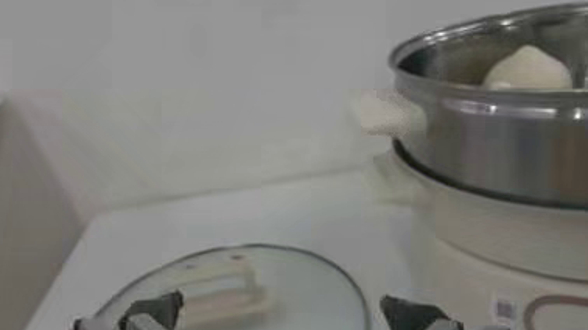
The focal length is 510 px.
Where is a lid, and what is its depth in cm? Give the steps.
Pixel: (273, 299)
Edges: (117, 295), (363, 299)
Apparent size = sqrt((363 - 117)**2 + (299 - 295)**2) = 246 px
Physical size ~ 26.3 cm
Distance = focal length * physical size / apparent size = 510 * 26.3 / 246 = 54.5 cm
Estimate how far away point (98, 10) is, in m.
0.662
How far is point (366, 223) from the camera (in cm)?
60.9
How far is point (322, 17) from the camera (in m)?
0.666
